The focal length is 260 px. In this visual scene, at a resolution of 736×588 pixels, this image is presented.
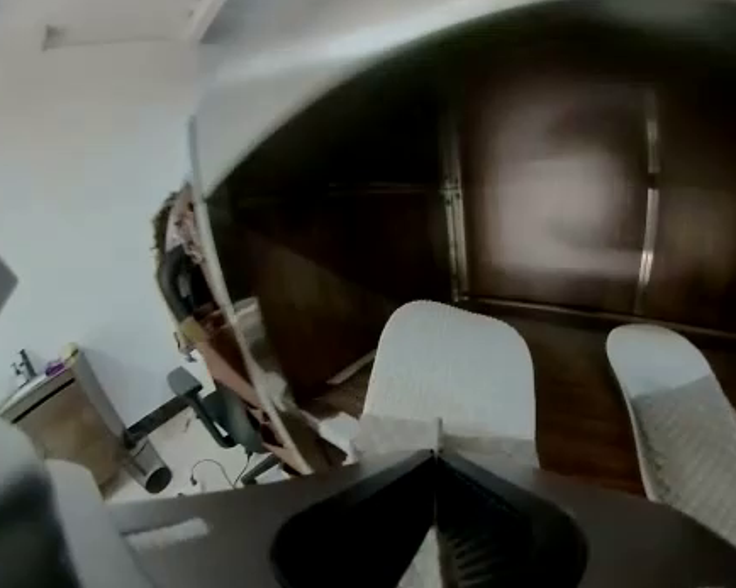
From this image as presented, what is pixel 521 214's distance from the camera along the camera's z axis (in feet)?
1.395

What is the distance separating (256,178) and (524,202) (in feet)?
1.420

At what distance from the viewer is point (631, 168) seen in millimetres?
253

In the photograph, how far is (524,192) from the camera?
0.405 meters

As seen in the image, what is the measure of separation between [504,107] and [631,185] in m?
0.267

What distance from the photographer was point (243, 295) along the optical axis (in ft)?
0.848

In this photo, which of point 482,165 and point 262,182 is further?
point 482,165

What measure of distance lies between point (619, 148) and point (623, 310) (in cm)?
29.7

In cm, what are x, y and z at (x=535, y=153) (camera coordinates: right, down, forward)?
(27.7, -26.3, 36.5)

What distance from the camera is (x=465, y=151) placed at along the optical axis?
46.4 cm

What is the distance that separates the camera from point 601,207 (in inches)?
12.25

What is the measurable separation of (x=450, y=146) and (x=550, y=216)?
0.249m

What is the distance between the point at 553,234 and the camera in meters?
0.392

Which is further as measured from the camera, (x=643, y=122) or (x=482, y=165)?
(x=482, y=165)

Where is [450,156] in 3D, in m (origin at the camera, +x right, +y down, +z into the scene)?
(0.157, -0.291, 0.488)

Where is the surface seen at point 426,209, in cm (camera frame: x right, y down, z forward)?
(11.3, -17.5, 50.4)

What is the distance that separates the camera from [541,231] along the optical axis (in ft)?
1.336

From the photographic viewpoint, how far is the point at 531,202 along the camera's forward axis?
0.403 metres

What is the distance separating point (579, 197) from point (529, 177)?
0.097 metres

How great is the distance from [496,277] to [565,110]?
1.162 feet
